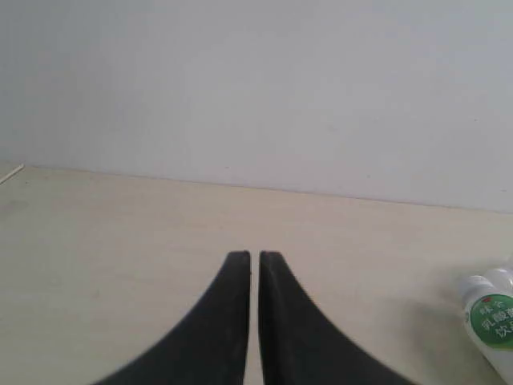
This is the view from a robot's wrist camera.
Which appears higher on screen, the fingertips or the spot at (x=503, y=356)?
The fingertips
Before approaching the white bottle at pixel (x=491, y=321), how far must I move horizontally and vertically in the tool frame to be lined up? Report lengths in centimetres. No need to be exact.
Right by 21 cm; down by 18 cm
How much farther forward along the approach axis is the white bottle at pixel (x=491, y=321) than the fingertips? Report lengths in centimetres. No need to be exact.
19 cm
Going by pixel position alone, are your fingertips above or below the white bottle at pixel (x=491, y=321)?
Above
